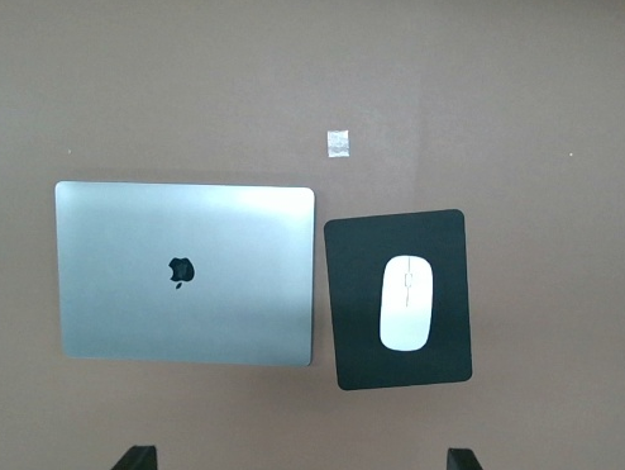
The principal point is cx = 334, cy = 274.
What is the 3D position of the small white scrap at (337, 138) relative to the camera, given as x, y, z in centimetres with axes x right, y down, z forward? [0.3, -15.5, 56.1]
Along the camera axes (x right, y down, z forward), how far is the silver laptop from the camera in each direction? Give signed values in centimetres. [-18.6, -0.3, 57.9]
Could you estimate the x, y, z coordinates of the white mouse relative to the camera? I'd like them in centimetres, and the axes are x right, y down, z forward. [8.7, 2.0, 58.1]
